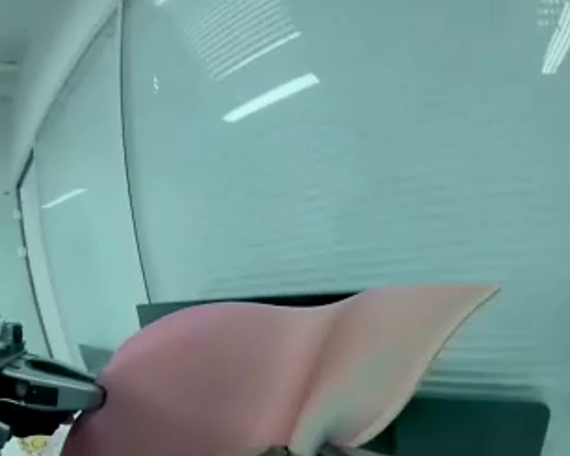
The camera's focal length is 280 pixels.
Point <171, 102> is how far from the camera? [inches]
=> about 30.6 in
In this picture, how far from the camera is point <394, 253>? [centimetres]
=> about 45.7 cm
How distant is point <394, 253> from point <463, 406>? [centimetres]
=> about 28.5 cm
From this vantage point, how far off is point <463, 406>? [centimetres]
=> about 33.8 cm
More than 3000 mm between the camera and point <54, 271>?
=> no
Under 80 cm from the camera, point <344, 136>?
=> yes
